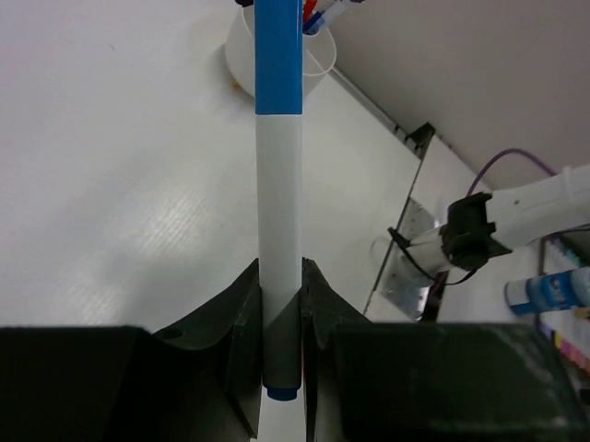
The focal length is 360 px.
Prompt: Estimate how far the blue label at (553, 290) lies from the pen at (278, 184) in the physical scene.
Response: 688 mm.

Prompt: Guess the length of the blue label at (553, 290).
Response: 57 mm.

Prompt: Which would the camera see as farther away: the pen at (278, 184) or the white tub at (241, 57)?
Response: The white tub.

